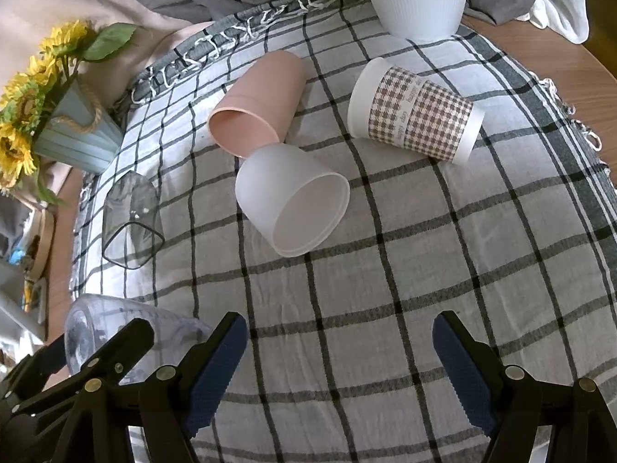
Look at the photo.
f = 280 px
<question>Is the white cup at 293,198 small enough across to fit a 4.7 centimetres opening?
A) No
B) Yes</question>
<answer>A</answer>
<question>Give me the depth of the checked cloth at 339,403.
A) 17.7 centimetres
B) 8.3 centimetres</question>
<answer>A</answer>
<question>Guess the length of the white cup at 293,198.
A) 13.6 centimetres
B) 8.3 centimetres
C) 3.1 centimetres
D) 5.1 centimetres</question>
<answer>B</answer>
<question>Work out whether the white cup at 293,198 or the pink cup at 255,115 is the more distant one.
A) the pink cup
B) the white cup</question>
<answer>A</answer>
